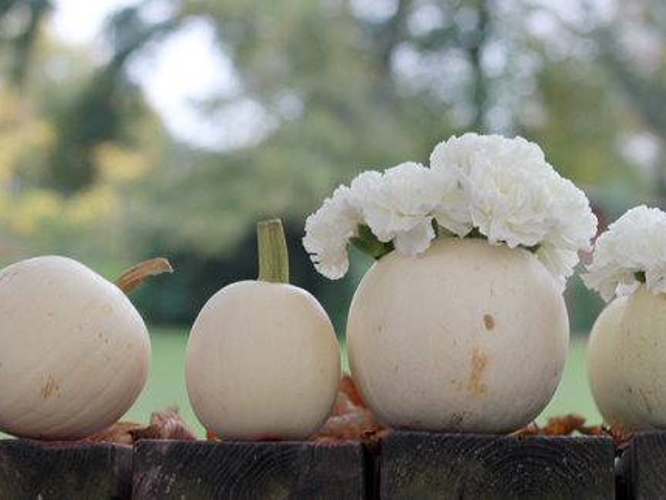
the large white pumpkin located at (458, 337) measured width = 0.123 m
grip width for the small white pumpkin located at (263, 354) = 0.086 m
the pumpkin stem located at (272, 252) observed depth = 0.649 m
estimated width of the pumpkin stem located at (272, 252) = 0.017 m
